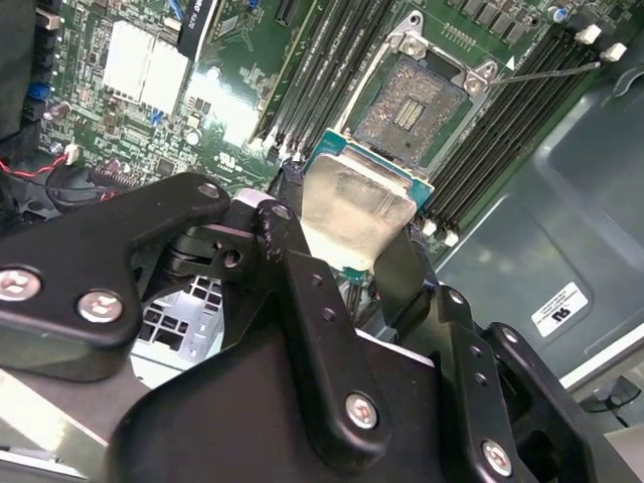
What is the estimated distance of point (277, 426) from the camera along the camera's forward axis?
0.200 ft

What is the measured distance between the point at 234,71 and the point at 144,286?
0.19m

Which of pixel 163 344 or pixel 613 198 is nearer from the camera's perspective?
pixel 613 198

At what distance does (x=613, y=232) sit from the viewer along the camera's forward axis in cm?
19.8

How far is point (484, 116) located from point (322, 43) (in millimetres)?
114

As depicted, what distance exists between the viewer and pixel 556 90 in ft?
0.81

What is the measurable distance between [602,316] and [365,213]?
0.418 feet

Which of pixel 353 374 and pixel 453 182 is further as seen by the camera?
pixel 453 182

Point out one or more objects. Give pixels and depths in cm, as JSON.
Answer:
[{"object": "cpu", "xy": [354, 207], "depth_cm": 14.4}]

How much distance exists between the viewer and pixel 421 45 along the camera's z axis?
23.1 cm

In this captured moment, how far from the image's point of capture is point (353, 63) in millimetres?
241

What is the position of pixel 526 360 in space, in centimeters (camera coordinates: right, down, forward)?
(5.4, 3.2, 10.3)

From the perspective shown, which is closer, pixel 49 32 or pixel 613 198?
pixel 613 198

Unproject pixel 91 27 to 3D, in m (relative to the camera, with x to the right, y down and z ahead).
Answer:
(-0.135, -0.125, 0.233)

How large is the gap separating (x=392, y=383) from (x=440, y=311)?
0.120 feet

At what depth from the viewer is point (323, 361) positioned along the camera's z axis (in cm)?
6.6

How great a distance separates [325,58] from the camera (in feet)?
0.79

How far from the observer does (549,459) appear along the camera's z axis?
3.37 inches
